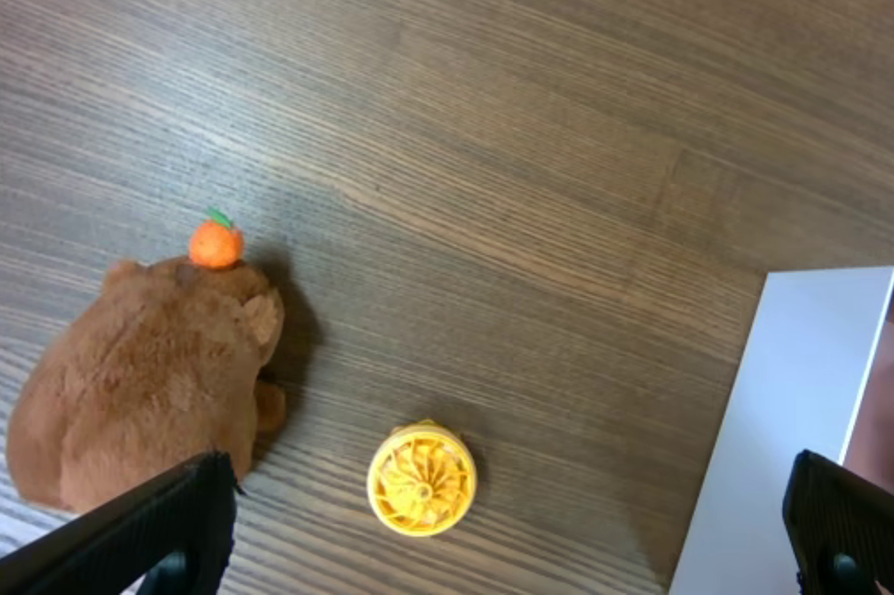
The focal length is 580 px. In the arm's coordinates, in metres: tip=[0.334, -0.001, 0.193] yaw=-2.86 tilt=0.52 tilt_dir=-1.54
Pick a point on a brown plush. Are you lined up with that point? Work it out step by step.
Brown plush: pixel (146, 394)
Where the gripper would land: (455, 362)
Offset right in the image ≈ -0.112 m
Offset up in the image ≈ -0.003 m
Image right, in the arm's axes = (cos(yaw), sin(yaw)) = (cos(-2.86), sin(-2.86)) = (-0.961, -0.278)
Image up, in the arm's axes = (-sin(yaw), cos(yaw)) = (0.278, -0.961)
Move = offset right * image right + offset up * image up = -0.112 * (-0.961, -0.278) + (-0.003) * (0.278, -0.961) = (0.107, 0.034) m
Target = tip + move = (0.334, -0.001) + (0.107, 0.034) = (0.441, 0.033) m
Length of the move = sqrt(0.107^2 + 0.034^2) = 0.112 m
Lined up (within 0.02 m)? 0.112 >= 0.02, so no
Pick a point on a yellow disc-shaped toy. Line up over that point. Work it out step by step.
Yellow disc-shaped toy: pixel (420, 473)
Where the gripper would land: (455, 362)
Offset right in the image ≈ -0.018 m
Offset up in the image ≈ -0.050 m
Image right, in the arm's axes = (cos(yaw), sin(yaw)) = (cos(-2.86), sin(-2.86)) = (-0.961, -0.278)
Image up, in the arm's axes = (-sin(yaw), cos(yaw)) = (0.278, -0.961)
Move = offset right * image right + offset up * image up = -0.018 * (-0.961, -0.278) + (-0.050) * (0.278, -0.961) = (0.003, 0.053) m
Target = tip + move = (0.334, -0.001) + (0.003, 0.053) = (0.337, 0.052) m
Length of the move = sqrt(0.003^2 + 0.053^2) = 0.053 m
Lined up before moving (within 0.02 m)? 0.053 >= 0.02, so no
